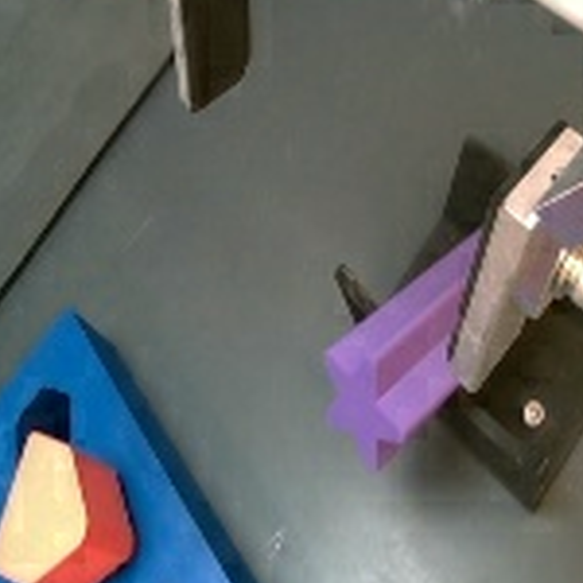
- distance camera pixel column 480, row 518
Measure in meters.
- Roughly 0.322 meters.
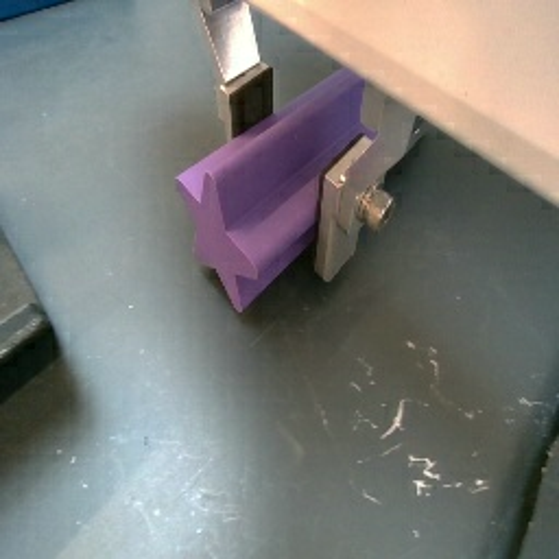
- distance camera pixel column 14, row 284
Measure in meters.
- Roughly 0.125 meters.
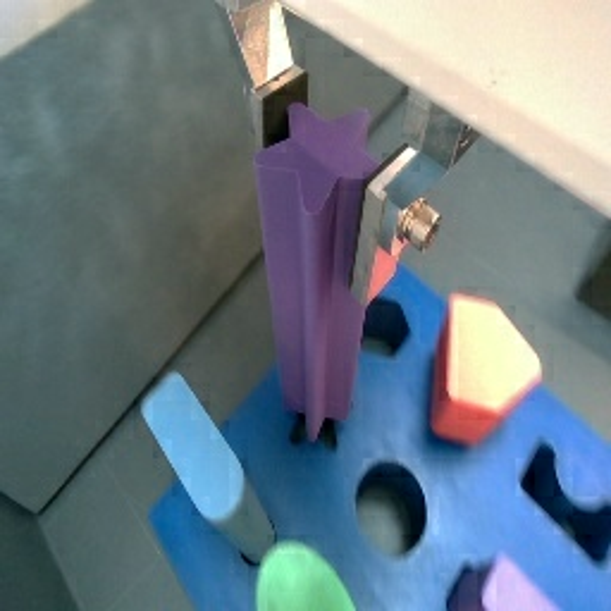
- distance camera pixel column 27, row 65
Measure in meters.
- Roughly 0.268 meters.
